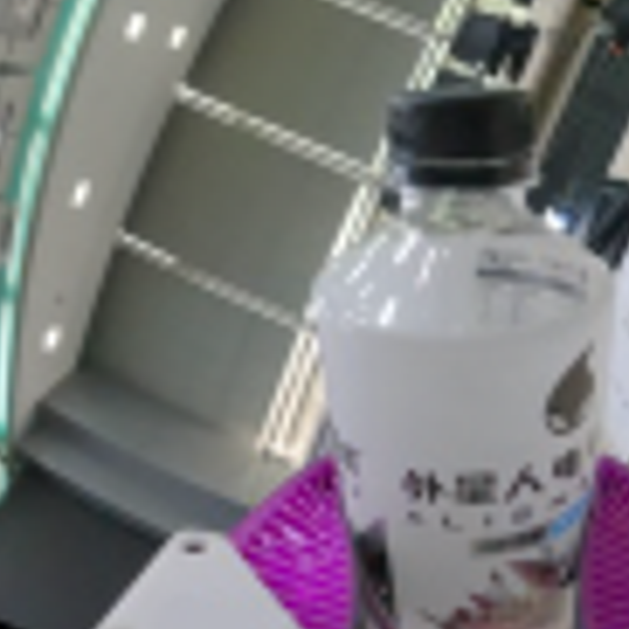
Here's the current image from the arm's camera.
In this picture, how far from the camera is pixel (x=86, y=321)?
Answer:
5255 mm.
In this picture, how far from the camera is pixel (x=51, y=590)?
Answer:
3542 mm.
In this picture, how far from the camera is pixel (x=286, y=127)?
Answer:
5123 mm.
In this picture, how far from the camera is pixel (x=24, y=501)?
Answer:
4104 mm.
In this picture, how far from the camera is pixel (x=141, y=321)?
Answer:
5480 mm.
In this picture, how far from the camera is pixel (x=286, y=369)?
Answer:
5441 mm.
